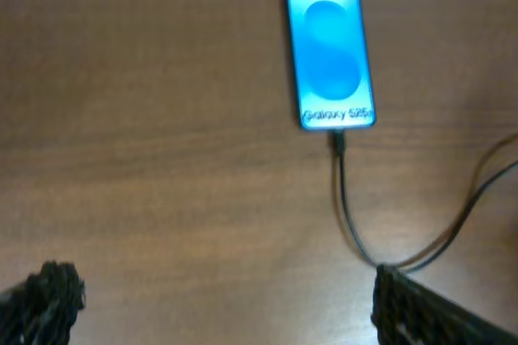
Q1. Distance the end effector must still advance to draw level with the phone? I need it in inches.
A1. 10.1 inches.

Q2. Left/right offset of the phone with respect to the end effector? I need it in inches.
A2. Right: 3.7 inches.

